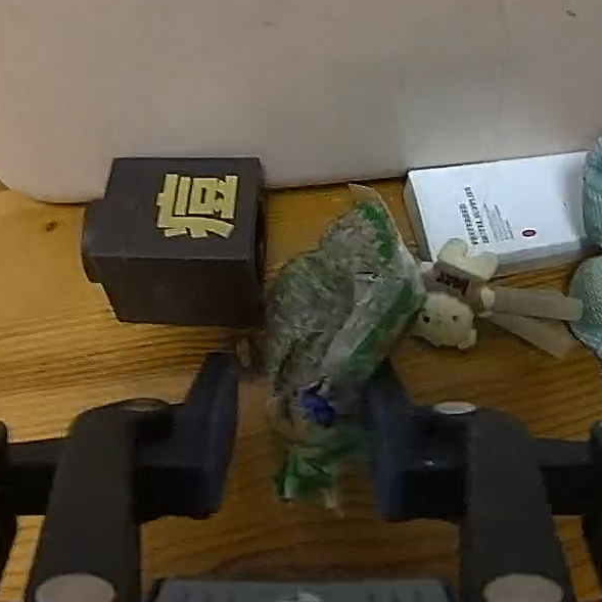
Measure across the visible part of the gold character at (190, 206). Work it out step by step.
Actual size ≈ 1.9 cm
Edges: (157, 205), (234, 208)
Size in pixels = √((234 - 157)² + (208 - 205)²) = 77 px
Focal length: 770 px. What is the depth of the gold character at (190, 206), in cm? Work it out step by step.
Distance = focal length · actual size / size in pixels = 770 · 1.9 / 77 = 19.0 cm
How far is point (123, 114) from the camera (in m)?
0.184
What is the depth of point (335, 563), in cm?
15.6
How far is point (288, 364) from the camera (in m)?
0.143
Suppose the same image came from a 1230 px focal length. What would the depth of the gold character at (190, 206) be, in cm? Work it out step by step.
Distance = focal length · actual size / size in pixels = 1230 · 1.9 / 77 = 30.4 cm
